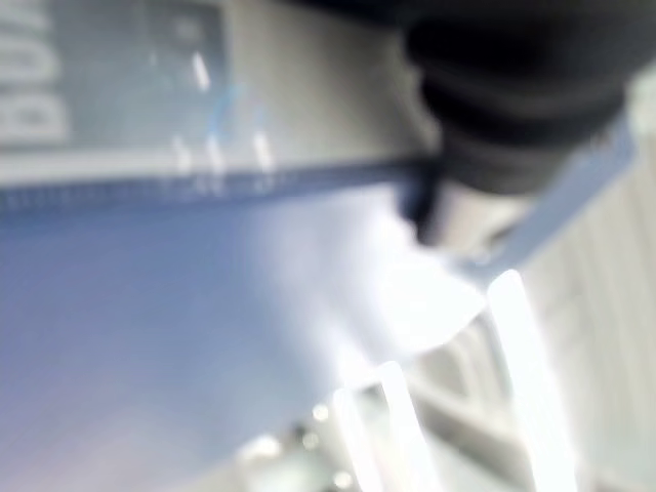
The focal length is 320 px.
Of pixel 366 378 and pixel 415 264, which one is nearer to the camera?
pixel 415 264

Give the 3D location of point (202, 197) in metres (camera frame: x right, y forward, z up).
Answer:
(-0.037, 0.090, 0.019)

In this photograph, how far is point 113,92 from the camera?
7.8 cm

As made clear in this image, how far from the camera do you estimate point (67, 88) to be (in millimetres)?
74

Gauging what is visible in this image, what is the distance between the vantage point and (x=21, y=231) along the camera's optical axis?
0.250 feet

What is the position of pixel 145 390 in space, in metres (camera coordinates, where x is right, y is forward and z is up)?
(-0.079, 0.134, -0.052)

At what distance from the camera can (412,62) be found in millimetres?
96

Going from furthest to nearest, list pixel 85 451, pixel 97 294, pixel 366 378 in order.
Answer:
pixel 366 378 → pixel 85 451 → pixel 97 294

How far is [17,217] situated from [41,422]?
0.091m

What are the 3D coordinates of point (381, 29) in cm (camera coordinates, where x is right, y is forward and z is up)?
(1.6, 11.3, 8.3)

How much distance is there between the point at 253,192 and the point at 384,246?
6.8 cm

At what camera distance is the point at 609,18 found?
0.067m

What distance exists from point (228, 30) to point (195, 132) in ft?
0.095

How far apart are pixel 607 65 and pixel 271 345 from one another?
0.491 ft

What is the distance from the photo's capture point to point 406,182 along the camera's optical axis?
122mm

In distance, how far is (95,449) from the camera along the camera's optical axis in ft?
0.473

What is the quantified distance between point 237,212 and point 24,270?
5.5 cm

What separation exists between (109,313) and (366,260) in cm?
9.7

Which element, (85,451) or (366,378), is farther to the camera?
(366,378)

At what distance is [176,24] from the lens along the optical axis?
8.2 centimetres

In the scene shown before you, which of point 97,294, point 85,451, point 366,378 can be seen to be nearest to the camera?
point 97,294

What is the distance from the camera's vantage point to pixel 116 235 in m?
0.087
